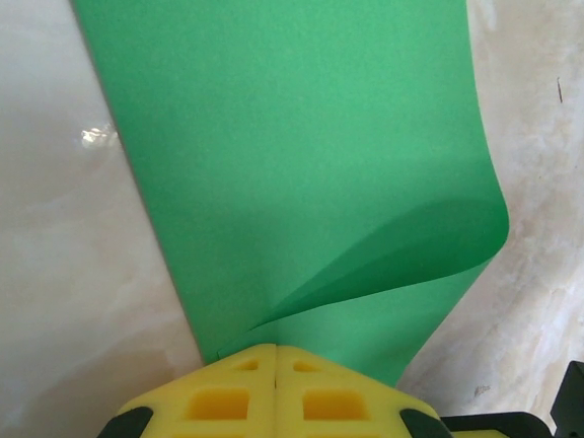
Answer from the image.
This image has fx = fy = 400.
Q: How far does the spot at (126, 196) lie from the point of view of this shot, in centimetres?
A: Approx. 6.6 centimetres
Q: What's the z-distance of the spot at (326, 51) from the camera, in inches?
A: Approx. 3.3 inches
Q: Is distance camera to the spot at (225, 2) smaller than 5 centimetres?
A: No
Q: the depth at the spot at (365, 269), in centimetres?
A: Approx. 10.6 centimetres
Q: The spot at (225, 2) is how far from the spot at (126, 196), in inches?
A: Approx. 1.5 inches
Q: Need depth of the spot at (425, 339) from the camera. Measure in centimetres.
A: Approx. 13.3 centimetres
